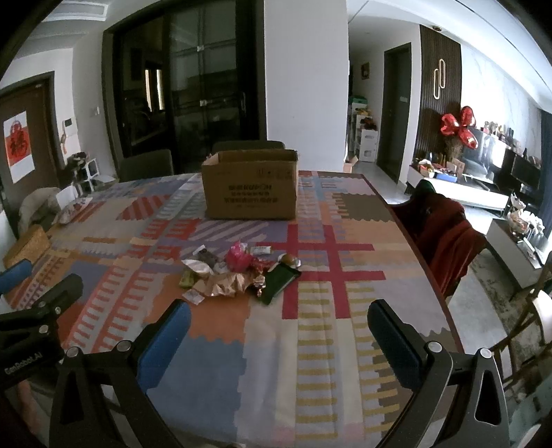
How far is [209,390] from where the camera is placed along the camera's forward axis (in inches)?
8.28

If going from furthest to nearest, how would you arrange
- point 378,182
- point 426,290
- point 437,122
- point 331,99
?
point 378,182
point 437,122
point 331,99
point 426,290

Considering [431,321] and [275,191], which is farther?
[275,191]

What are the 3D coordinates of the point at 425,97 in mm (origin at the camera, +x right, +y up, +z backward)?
(1729, 1520, -1725)

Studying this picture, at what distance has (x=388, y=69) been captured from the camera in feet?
7.987

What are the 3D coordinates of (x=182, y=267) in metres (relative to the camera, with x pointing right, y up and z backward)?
(-0.195, -0.088, -0.412)

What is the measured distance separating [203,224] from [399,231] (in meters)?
0.518

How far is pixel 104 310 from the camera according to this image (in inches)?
11.84

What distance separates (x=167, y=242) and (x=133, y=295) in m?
0.174

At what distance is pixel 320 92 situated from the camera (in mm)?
1320

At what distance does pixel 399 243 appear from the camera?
45.5cm

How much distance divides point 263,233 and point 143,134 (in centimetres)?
215.2

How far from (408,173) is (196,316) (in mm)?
2788

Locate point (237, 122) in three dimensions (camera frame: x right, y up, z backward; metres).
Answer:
(-0.313, 0.820, -1.578)

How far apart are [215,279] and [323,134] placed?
4.781 ft

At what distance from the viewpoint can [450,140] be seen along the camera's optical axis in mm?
1835

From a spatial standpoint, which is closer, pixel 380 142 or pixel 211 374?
pixel 211 374

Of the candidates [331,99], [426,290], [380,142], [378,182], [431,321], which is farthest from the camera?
[380,142]

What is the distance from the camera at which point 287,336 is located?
28.4cm

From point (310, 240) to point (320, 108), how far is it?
4.243 feet

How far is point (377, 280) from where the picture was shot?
0.366m

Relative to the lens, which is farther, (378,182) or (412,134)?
(378,182)

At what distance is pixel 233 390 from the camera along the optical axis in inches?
8.39
